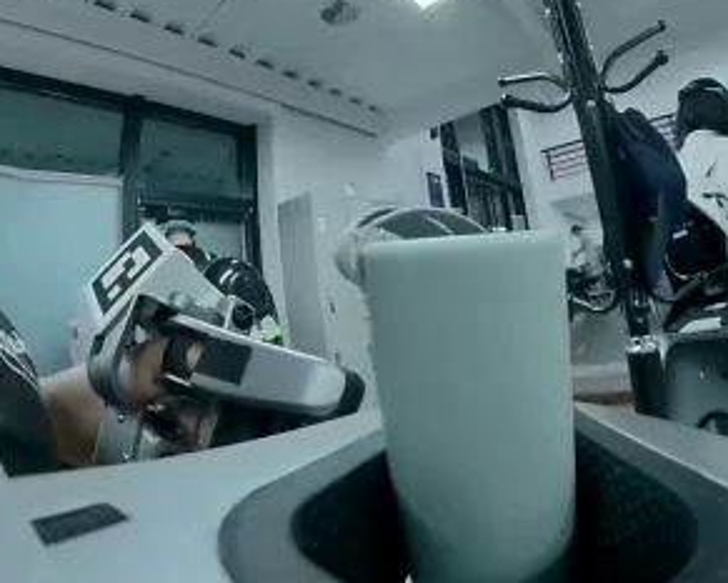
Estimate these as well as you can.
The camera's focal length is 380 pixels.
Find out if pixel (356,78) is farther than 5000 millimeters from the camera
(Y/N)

N.

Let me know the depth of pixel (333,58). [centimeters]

~262.9 centimeters.

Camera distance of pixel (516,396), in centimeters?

~6.8 centimeters.

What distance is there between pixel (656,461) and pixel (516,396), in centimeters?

~3.2 centimeters.

